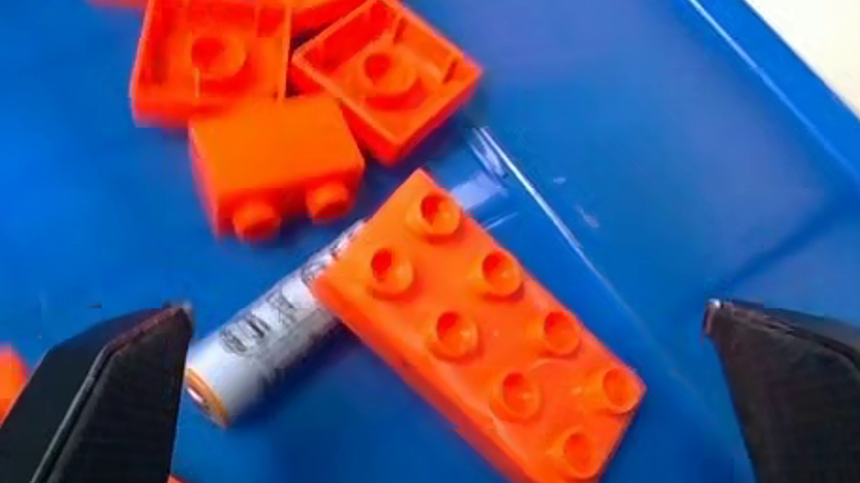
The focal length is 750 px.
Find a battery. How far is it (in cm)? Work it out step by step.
Location: (236, 363)
Opposite edges: (264, 295), (309, 353)
Size in the image = sqrt((309 - 264)^2 + (353 - 295)^2) = 73 px
Real size ≈ 1.3 cm
Distance = focal length * real size / size in the image = 750 * 1.3 / 73 = 13.4 cm
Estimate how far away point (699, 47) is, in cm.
12.5
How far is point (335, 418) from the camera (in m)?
0.139
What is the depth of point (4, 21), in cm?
16.4
